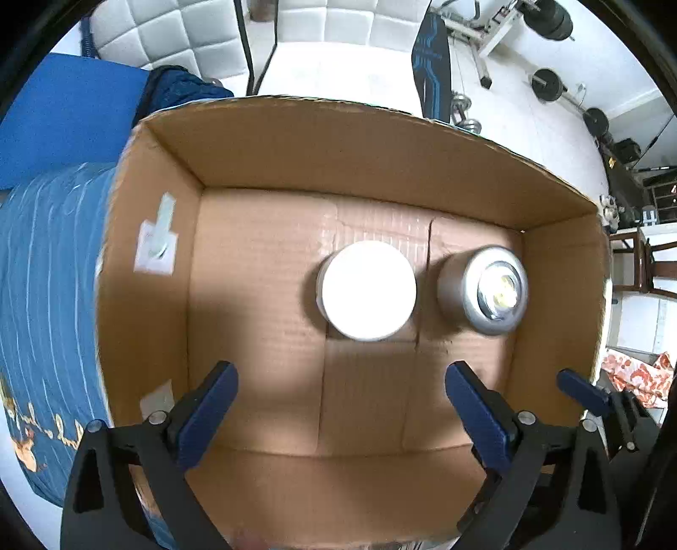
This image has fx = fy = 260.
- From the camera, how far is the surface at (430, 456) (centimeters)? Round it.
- ~21 cm.
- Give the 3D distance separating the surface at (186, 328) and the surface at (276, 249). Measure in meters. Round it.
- ~0.10 m.
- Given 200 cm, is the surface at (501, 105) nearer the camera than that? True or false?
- True.
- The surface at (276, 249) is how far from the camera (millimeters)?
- ~204 mm.
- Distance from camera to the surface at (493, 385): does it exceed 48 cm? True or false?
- False.
